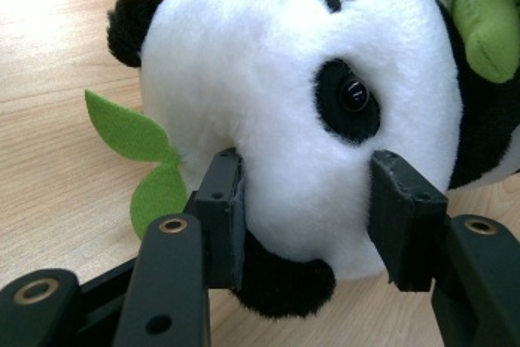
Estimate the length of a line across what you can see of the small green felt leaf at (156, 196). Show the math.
True size ≈ 2.6 cm
Endpoints: (129, 215), (182, 180)
Apparent size = √((182 − 129)² + (215 − 180)²) = 64 px
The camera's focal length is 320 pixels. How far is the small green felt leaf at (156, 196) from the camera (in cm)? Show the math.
Distance = focal length × true size / apparent size = 320 × 2.6 / 64 = 13.0 cm
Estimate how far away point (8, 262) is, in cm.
11.8
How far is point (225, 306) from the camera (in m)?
0.137
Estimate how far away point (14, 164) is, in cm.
13.6
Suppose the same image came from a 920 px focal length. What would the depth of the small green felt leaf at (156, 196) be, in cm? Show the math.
Distance = focal length × true size / apparent size = 920 × 2.6 / 64 = 37.4 cm
